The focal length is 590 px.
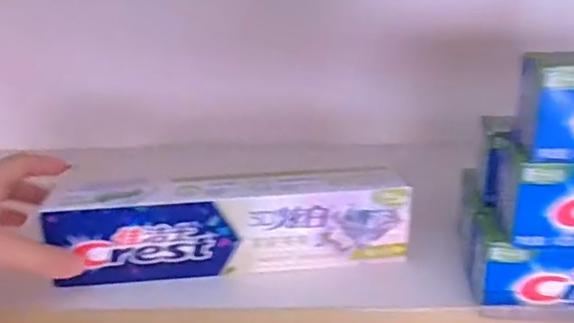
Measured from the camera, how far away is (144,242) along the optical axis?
0.36 metres

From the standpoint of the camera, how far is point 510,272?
0.32 m

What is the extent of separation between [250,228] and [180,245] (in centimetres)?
4.5

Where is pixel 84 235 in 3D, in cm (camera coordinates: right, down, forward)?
(-12.4, 4.5, 36.0)

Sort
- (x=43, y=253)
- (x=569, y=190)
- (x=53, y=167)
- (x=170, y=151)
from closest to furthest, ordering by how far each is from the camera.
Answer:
(x=569, y=190), (x=43, y=253), (x=53, y=167), (x=170, y=151)

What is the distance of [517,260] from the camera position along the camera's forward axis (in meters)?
0.31

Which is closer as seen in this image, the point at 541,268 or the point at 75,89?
the point at 541,268

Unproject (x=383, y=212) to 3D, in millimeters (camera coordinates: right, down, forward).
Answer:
(62, 33, 373)

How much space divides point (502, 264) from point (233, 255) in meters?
0.16

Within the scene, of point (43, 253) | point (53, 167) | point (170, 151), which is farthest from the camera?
point (170, 151)

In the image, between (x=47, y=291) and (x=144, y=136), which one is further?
(x=144, y=136)

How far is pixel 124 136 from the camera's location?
75.5 cm

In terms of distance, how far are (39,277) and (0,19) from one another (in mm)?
437

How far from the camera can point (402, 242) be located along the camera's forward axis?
14.98 inches

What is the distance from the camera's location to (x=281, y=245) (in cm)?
37.5

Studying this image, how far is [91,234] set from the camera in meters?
0.36

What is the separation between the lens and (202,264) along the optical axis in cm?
37.5

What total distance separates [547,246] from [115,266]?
252 millimetres

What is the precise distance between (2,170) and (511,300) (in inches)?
11.89

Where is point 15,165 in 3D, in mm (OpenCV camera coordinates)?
(-165, 3, 360)

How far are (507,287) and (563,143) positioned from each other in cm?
8.7

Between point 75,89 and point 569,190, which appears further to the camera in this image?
point 75,89

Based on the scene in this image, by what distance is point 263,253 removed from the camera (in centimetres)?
37.7
